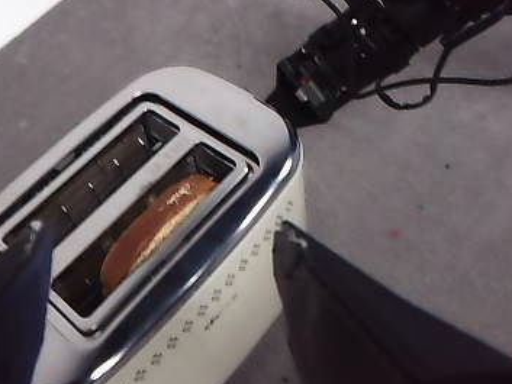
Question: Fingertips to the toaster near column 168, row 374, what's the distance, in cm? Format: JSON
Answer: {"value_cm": 32.7}

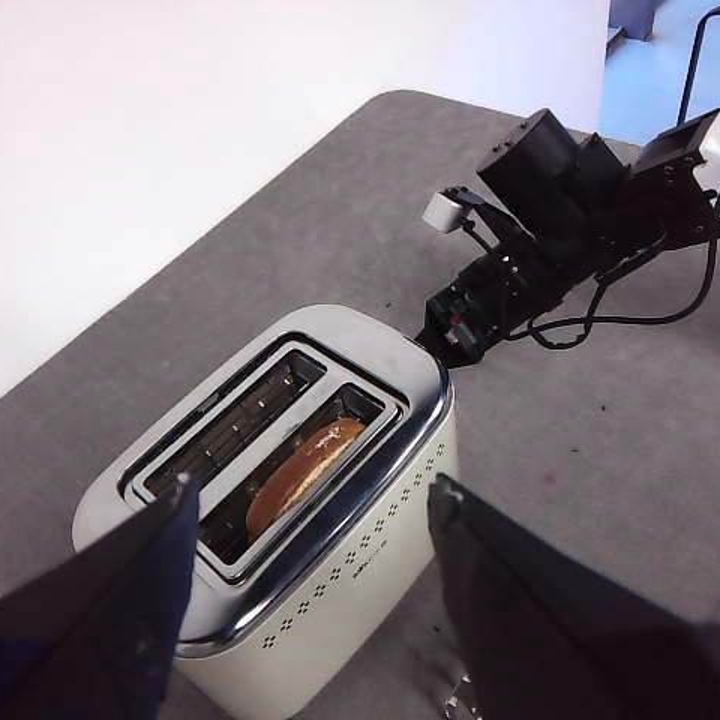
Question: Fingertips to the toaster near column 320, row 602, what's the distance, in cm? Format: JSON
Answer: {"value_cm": 30.9}

